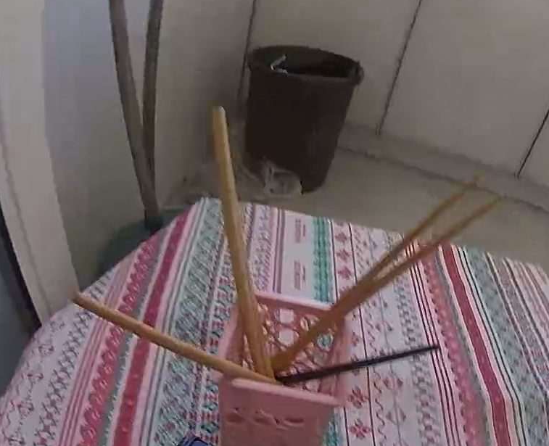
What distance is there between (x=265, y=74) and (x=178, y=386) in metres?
0.718

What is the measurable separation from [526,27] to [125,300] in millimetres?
1034

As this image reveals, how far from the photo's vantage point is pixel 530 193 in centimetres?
113.7

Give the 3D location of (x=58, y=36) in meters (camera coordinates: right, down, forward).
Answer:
(-0.277, -0.238, 0.473)

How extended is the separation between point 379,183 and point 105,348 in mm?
908

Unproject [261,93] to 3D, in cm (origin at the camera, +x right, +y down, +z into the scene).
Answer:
(-3.8, -27.7, 93.9)

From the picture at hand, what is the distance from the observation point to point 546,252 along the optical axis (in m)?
1.007

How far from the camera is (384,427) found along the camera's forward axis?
32.1cm

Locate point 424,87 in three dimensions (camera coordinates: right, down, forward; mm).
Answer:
(361, -361, 1074)

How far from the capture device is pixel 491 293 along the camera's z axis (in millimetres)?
452

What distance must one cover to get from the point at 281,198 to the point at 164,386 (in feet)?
2.093

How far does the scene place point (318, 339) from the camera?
285 mm

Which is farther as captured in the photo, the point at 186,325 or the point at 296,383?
the point at 186,325

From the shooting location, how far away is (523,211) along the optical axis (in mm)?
1145

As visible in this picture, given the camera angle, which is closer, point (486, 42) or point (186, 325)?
point (186, 325)

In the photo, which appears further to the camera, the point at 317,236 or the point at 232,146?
the point at 232,146

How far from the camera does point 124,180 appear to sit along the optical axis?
749 mm

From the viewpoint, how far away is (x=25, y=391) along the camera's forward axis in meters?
0.321

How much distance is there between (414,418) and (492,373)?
9.7 centimetres

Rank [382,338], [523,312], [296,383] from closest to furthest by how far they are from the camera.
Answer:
[296,383] < [382,338] < [523,312]

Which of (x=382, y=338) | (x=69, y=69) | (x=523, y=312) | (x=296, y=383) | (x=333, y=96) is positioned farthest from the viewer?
(x=333, y=96)

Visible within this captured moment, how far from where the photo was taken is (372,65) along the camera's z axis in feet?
3.569

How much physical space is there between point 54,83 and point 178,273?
30.2cm
